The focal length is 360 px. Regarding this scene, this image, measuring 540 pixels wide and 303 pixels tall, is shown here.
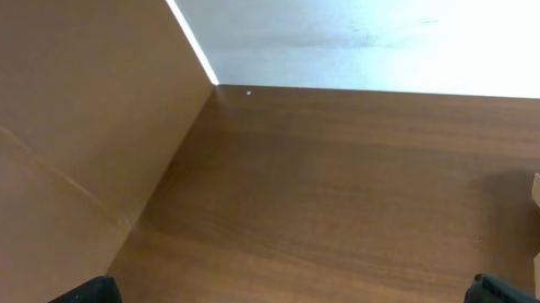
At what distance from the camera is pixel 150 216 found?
0.748 metres

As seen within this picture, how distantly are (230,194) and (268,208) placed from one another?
0.093m

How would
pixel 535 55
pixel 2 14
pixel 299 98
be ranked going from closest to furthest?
1. pixel 2 14
2. pixel 535 55
3. pixel 299 98

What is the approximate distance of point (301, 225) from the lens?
631 mm

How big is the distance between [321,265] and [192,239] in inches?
10.08

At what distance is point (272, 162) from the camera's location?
29.22 inches

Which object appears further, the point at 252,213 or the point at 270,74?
the point at 270,74

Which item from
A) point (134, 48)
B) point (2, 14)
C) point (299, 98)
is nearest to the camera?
point (2, 14)

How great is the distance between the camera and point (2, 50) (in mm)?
527

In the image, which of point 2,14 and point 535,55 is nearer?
point 2,14

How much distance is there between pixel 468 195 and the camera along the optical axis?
22.44 inches

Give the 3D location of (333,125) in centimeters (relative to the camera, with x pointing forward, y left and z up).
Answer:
(75.5, -13.7, 5.4)

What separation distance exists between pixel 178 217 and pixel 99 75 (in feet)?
0.981

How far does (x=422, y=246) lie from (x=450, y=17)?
1.294 ft

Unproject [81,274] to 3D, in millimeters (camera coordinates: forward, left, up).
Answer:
(645, 334, -219)

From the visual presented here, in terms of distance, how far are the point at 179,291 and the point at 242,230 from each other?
0.151m

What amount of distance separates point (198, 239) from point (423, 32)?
1.868 ft

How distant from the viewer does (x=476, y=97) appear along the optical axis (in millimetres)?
691

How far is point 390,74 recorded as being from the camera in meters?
0.736

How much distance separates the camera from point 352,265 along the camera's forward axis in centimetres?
55.7

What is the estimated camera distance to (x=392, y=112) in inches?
28.80

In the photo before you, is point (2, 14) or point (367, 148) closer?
point (2, 14)

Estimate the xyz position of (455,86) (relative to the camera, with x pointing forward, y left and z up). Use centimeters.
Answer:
(69.8, -37.9, 13.3)
